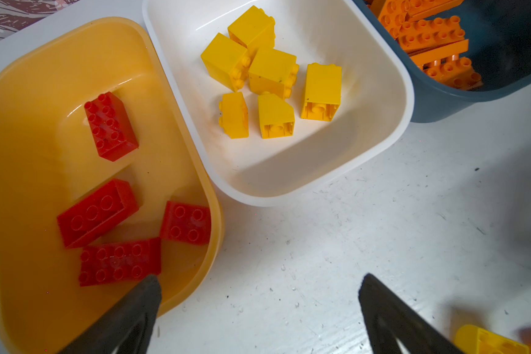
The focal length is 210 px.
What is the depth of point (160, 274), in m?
0.19
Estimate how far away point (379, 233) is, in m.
0.19
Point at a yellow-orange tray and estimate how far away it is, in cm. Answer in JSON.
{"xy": [28, 113], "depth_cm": 21.3}
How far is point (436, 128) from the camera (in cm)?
20.5
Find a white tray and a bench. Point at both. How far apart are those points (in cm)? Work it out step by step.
White tray: at (362, 113), depth ≈ 20.0 cm
Bench: at (379, 224), depth ≈ 18.9 cm
Gap across the image ≈ 9.8 cm
Depth gap = 20.0 - 18.9 = 1.1 cm
Total distance = √(gap across the image² + depth gap²) = √(9.8² + 1.1²) = 9.9 cm
